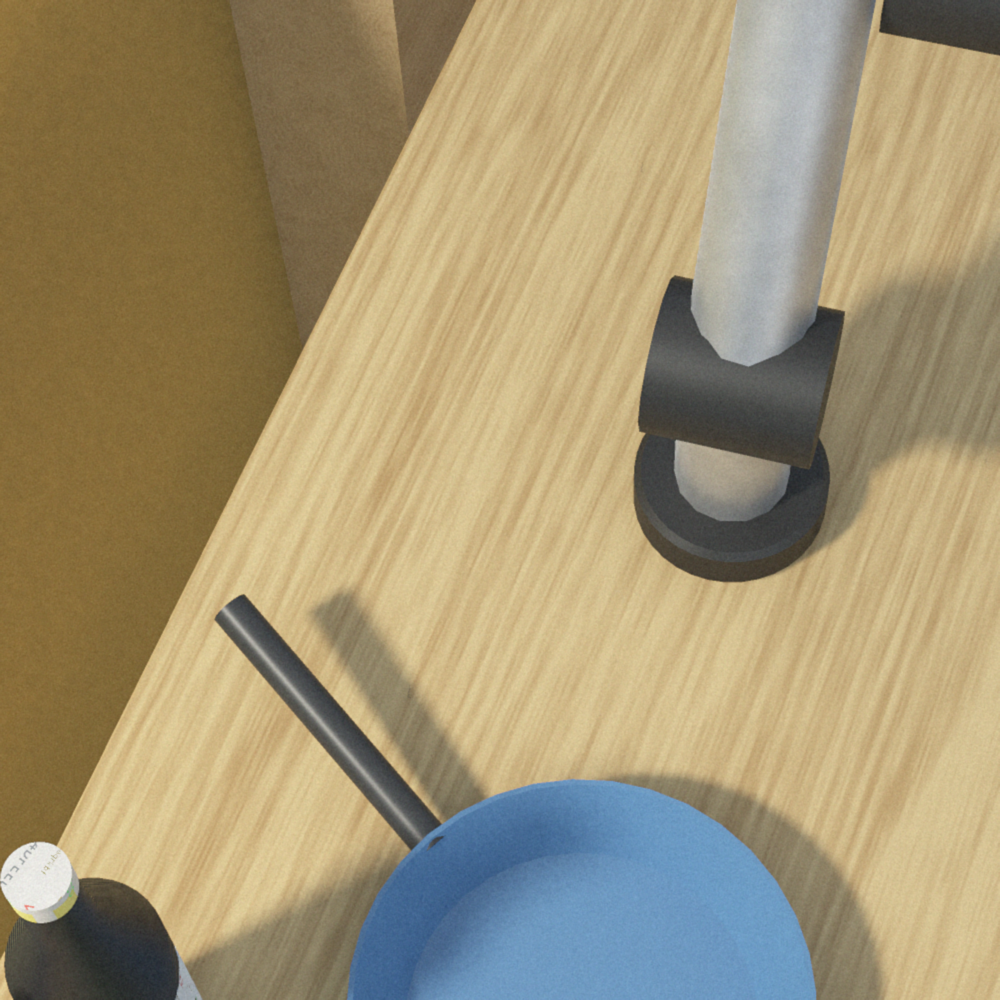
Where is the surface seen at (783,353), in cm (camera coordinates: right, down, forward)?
(14.5, -7.5, 129.3)

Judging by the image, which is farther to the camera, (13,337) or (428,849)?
(13,337)

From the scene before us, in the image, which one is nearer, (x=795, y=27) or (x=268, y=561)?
(x=795, y=27)

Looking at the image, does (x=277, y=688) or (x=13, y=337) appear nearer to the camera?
(x=277, y=688)

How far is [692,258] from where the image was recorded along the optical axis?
1544mm

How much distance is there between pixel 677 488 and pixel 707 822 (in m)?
0.205

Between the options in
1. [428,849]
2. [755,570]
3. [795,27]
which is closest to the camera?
[795,27]

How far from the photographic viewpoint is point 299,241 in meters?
2.064

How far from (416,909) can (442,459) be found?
0.930 feet

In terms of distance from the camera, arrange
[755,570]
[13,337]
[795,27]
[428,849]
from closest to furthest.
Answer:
[795,27]
[428,849]
[755,570]
[13,337]

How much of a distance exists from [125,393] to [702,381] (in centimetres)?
66.9

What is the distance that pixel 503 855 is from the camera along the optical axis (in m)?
1.360

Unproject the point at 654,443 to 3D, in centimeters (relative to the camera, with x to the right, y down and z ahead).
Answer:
(8.9, -3.2, 144.7)

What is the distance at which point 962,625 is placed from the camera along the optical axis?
142.7cm

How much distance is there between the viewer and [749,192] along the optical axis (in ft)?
4.056

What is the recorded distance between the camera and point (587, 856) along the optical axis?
1367 mm

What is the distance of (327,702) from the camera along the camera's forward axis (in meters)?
1.353

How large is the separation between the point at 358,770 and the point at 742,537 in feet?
0.839

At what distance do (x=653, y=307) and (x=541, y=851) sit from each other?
35.5cm

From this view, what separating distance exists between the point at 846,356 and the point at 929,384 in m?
0.052

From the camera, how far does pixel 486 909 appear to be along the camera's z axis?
4.448 feet

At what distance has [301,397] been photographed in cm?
151.0

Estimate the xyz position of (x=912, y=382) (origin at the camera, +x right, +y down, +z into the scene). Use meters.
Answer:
(0.245, -0.070, 1.499)
